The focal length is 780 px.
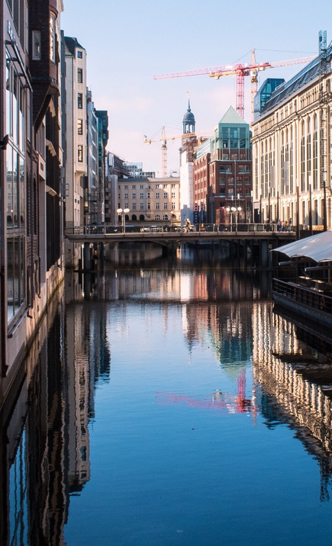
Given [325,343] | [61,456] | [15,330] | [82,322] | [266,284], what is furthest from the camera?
[266,284]

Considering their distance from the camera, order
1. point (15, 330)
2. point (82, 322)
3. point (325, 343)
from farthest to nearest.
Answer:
1. point (82, 322)
2. point (325, 343)
3. point (15, 330)

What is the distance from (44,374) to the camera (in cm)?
2744

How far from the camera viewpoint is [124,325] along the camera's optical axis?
41.4 metres

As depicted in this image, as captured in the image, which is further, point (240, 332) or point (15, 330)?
point (240, 332)

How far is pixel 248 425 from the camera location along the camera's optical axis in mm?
20313

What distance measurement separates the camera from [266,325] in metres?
40.8

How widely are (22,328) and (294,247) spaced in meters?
25.7

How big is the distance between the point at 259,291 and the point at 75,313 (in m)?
19.8

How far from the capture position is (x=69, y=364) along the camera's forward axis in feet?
97.0

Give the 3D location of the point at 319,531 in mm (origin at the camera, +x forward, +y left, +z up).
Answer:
(13027, -2515, -4224)

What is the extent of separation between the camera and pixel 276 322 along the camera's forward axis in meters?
41.6

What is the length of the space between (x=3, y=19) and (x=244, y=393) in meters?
13.9

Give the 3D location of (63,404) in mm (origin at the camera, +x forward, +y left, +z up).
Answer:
(23123, 2972, -3819)

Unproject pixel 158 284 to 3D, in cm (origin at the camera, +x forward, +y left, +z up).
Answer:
(6976, 67, -97)

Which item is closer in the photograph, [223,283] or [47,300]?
[47,300]

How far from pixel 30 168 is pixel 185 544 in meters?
27.7

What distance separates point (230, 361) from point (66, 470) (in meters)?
14.0

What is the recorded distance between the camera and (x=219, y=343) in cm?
3506

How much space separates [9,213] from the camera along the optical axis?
86.1 ft

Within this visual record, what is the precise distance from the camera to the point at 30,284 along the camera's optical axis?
113ft

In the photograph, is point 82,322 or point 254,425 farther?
point 82,322

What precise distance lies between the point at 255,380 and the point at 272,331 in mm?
12384
